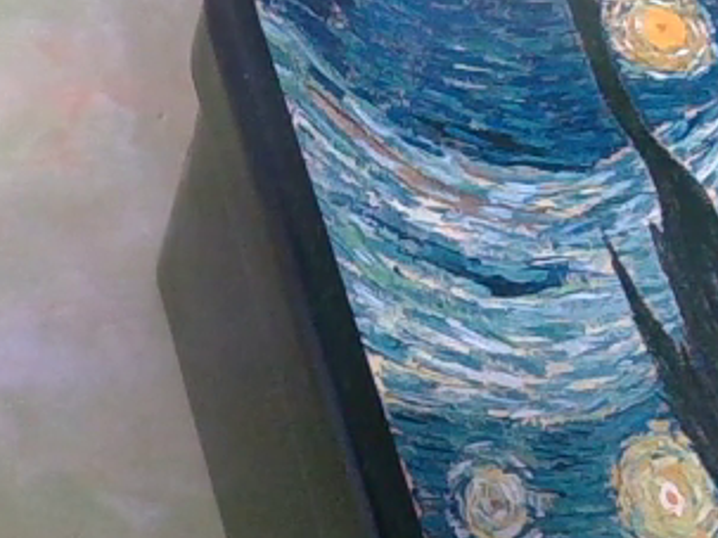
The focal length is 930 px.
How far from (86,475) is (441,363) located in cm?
9.3

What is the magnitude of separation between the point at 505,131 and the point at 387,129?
15 millimetres

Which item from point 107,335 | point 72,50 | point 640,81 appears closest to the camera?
point 640,81

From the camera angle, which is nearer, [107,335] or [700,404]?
[700,404]

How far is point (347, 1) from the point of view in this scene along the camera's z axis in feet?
0.375

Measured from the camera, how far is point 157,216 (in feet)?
0.622

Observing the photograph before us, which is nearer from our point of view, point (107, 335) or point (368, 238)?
point (368, 238)

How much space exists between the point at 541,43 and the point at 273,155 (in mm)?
40

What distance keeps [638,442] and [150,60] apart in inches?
5.53

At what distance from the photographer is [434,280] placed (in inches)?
4.07

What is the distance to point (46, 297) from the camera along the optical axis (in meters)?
0.177

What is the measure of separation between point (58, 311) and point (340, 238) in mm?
93

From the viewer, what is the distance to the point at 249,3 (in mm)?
110

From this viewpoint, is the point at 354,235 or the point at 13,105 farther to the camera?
the point at 13,105

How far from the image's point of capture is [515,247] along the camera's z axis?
108 millimetres

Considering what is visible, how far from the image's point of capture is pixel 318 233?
102 mm

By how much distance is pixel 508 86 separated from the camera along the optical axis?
0.382 feet

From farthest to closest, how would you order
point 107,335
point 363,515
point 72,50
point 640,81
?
point 72,50 > point 107,335 > point 640,81 > point 363,515

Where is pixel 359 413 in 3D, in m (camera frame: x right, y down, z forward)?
(0.000, 0.015, 0.095)

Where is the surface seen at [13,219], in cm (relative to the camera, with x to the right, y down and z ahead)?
(-6.7, -1.0, 18.0)

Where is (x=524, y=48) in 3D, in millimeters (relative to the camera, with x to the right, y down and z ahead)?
(21, -28, 120)

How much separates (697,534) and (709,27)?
7.0cm

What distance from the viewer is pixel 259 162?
0.103 metres
